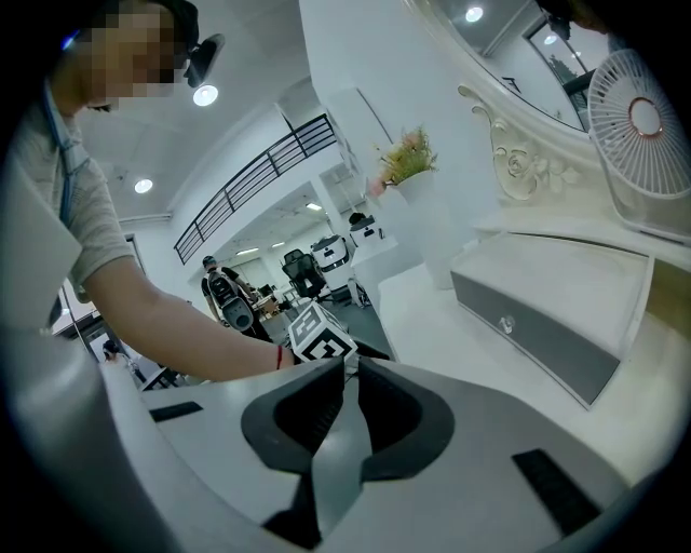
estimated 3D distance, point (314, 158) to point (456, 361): 149.4 inches.
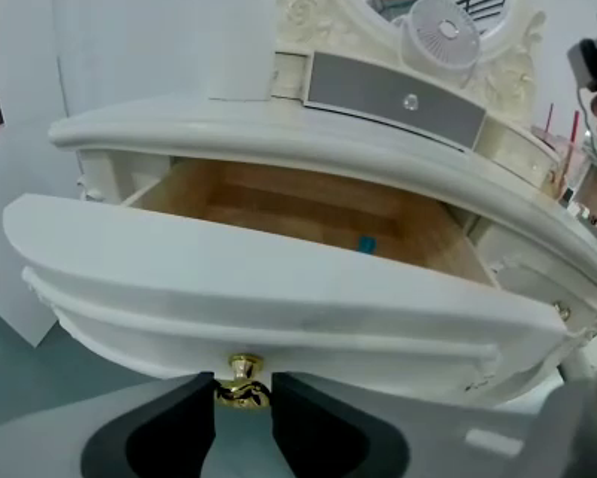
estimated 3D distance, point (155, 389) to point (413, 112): 13.9 inches.
